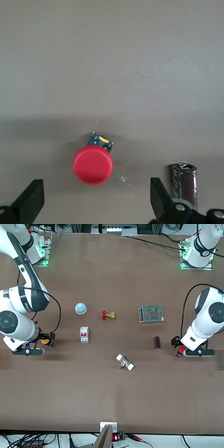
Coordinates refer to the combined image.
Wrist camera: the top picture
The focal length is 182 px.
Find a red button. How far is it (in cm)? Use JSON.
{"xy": [92, 164], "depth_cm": 17.9}
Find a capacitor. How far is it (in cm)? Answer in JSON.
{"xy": [184, 182], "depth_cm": 23.4}
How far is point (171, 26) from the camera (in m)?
0.233
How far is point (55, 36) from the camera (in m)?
0.231
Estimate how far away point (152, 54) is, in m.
0.236
